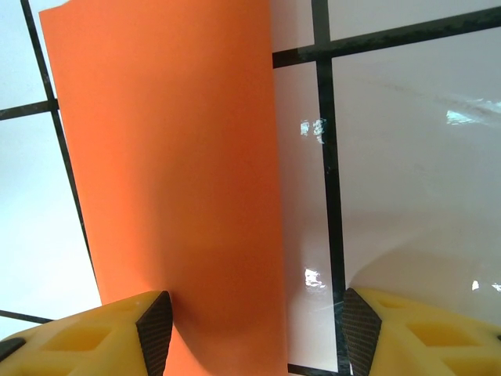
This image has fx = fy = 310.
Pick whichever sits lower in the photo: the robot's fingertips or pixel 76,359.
pixel 76,359
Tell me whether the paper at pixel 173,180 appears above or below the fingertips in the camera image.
above
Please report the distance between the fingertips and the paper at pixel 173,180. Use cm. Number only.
4.7
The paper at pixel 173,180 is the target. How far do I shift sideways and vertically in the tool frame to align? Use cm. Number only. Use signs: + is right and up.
[-2.7, 3.1]
